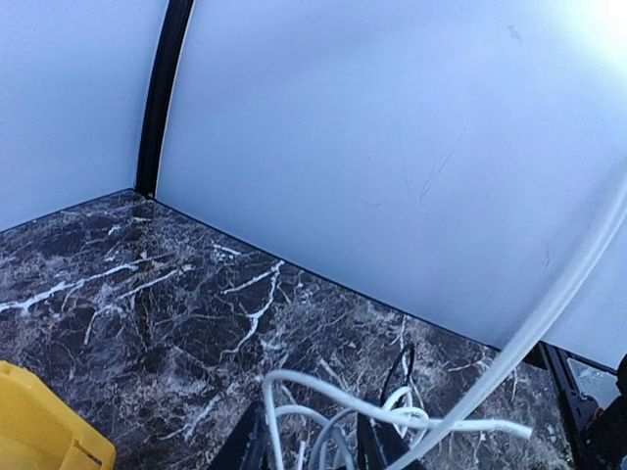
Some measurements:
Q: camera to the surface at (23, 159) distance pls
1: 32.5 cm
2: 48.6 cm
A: 1: 32.5 cm
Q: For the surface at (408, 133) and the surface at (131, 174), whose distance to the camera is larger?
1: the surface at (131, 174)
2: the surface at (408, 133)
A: 1: the surface at (131, 174)
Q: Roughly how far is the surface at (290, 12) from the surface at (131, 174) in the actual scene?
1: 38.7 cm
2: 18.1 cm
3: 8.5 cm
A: 1: 38.7 cm
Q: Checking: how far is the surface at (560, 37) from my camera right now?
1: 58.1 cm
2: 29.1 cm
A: 2: 29.1 cm
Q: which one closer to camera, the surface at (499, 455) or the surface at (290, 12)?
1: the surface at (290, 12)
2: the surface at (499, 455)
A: 2: the surface at (499, 455)
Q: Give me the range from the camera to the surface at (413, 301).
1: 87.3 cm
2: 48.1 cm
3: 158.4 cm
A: 2: 48.1 cm
